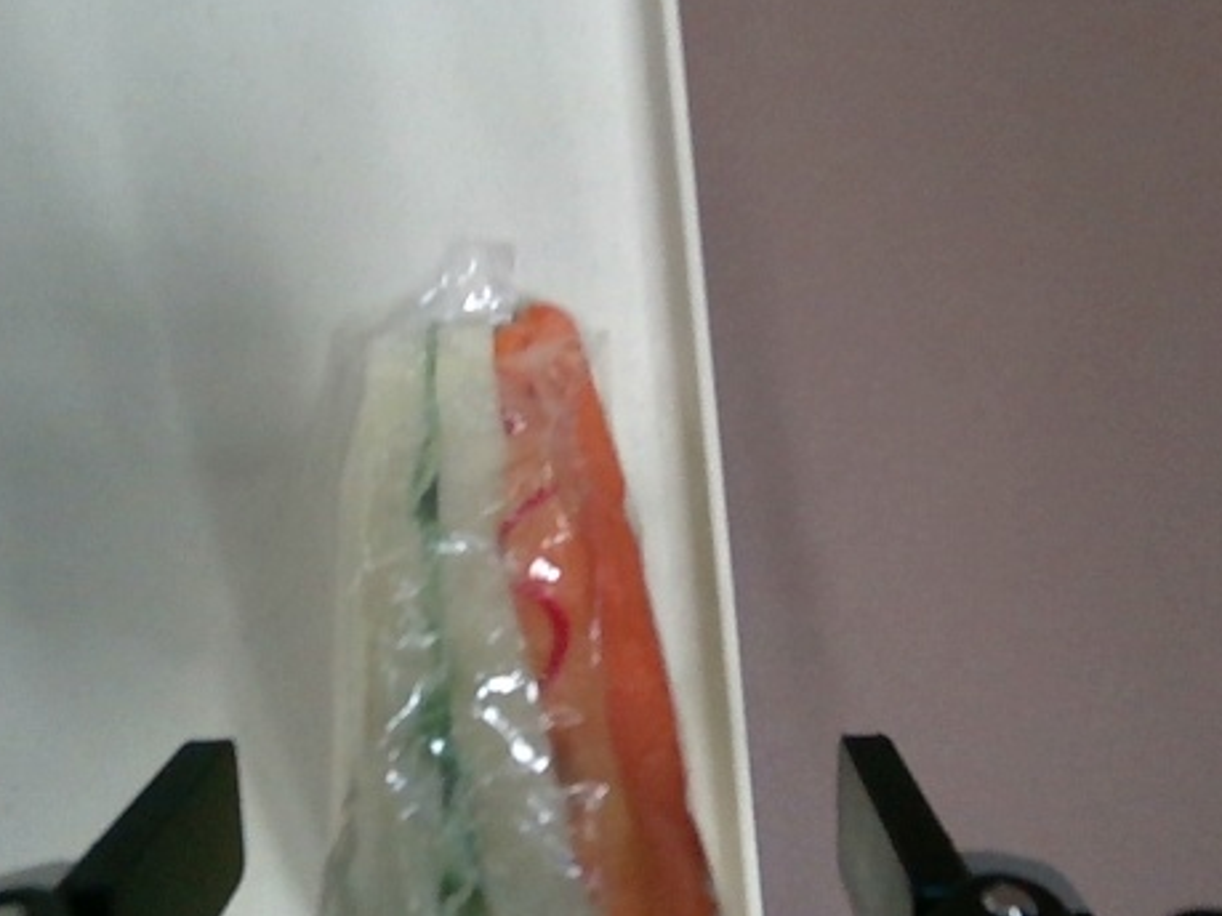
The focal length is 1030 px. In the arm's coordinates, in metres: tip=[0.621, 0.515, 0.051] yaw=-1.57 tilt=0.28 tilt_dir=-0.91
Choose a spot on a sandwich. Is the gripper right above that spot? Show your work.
Sandwich: at (509, 688)
Where the gripper would land: (549, 747)
Error right in the picture ≈ -0.007 m
Error up in the picture ≈ 0.011 m
Picture right, in the arm's axes = (cos(yaw), sin(yaw)) = (cos(-1.57), sin(-1.57)) = (0.001, -1.000)
Picture up, in the arm's axes = (-sin(yaw), cos(yaw)) = (1.000, 0.001)
Move = error right · picture right + error up · picture up = -0.007 · (0.001, -1.000) + 0.011 · (1.000, 0.001) = (0.011, 0.007) m
Goal = tip + move = (0.621, 0.515) + (0.011, 0.007) = (0.632, 0.522) m
Length of the move = √(0.011² + 0.007²) = 0.013 m
Lined up (within 0.02 m)? 0.013 < 0.02, so yes
